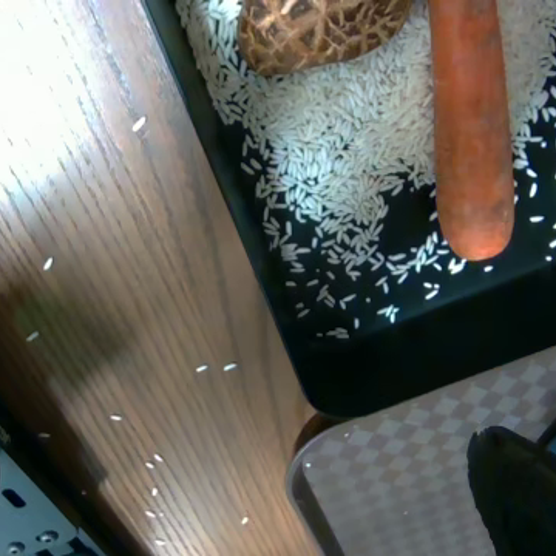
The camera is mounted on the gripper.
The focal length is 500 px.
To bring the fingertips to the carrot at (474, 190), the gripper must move 9 cm right, 2 cm up and 11 cm forward.
